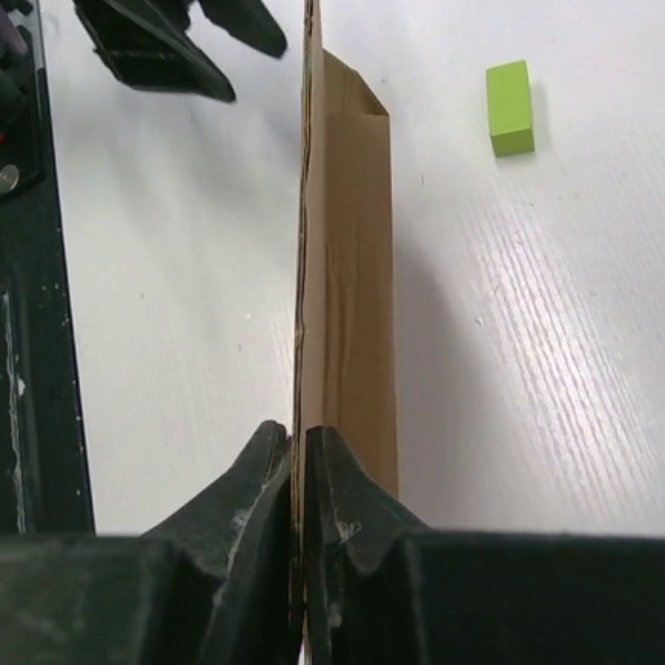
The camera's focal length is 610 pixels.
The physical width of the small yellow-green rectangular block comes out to 2.4 centimeters.
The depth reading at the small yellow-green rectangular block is 36.9 centimeters.
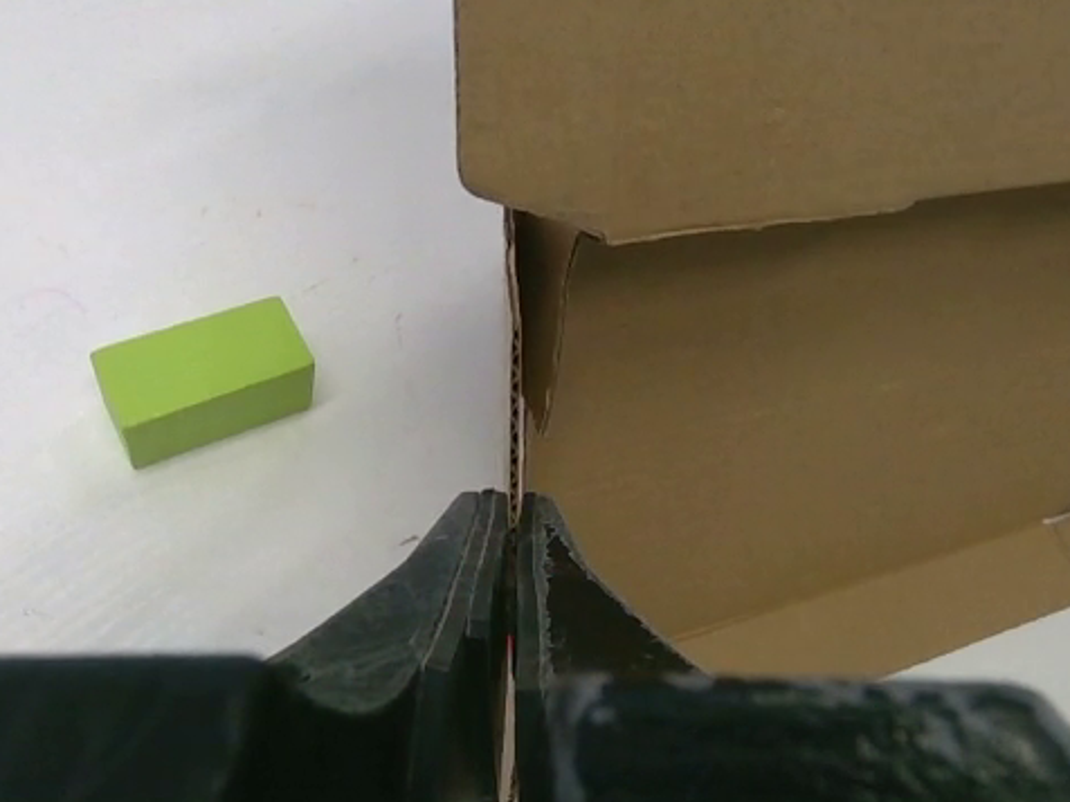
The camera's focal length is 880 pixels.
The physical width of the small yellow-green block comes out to 3.2 centimeters.
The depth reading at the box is 13.4 centimeters.
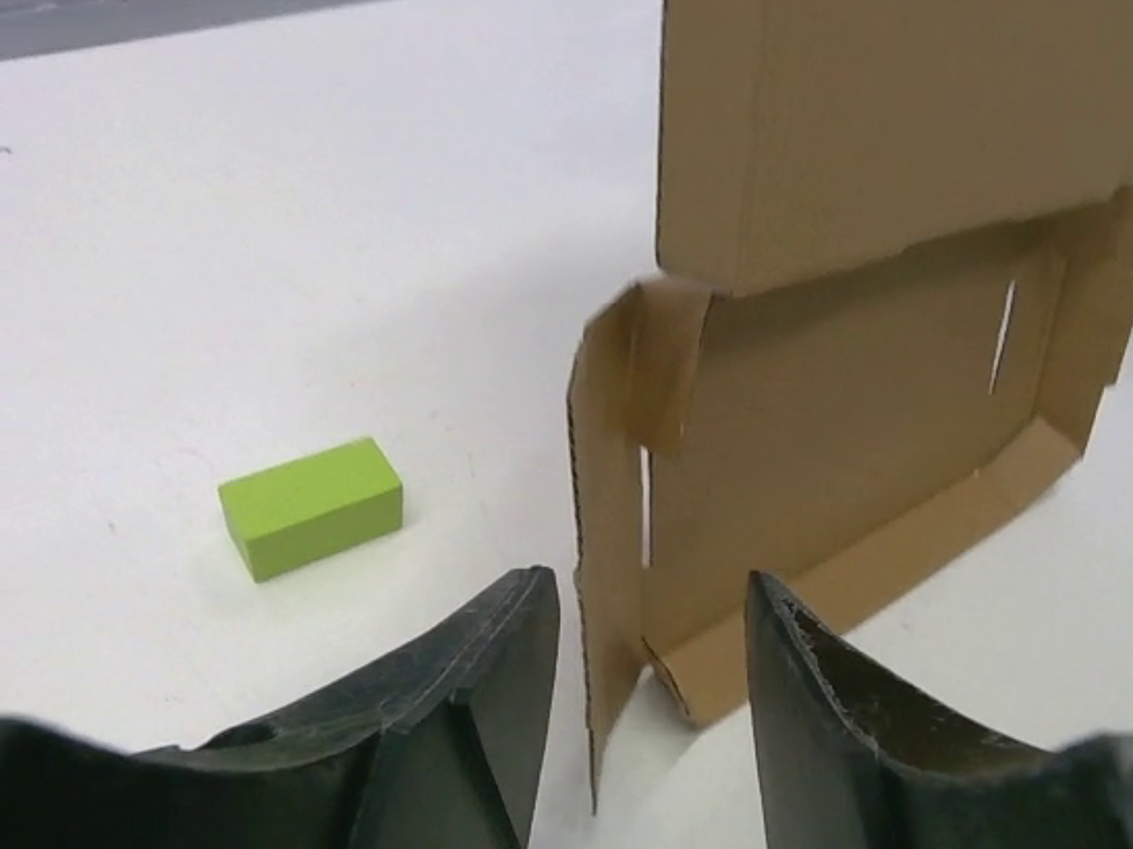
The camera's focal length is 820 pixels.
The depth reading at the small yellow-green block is 25.3 centimeters.
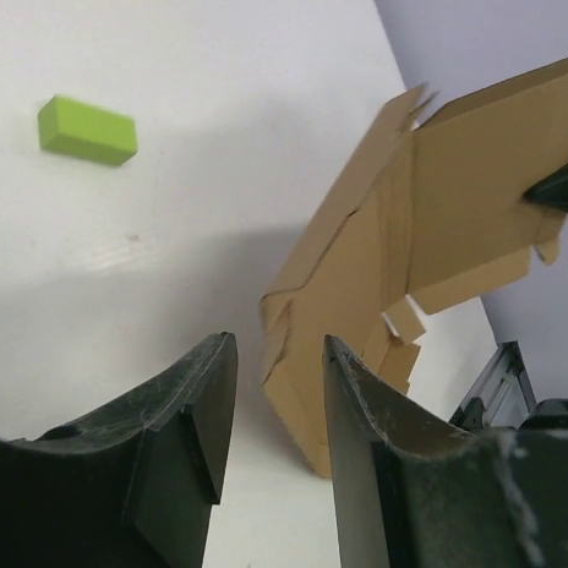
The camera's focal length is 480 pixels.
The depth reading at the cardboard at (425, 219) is 35.1 centimeters.
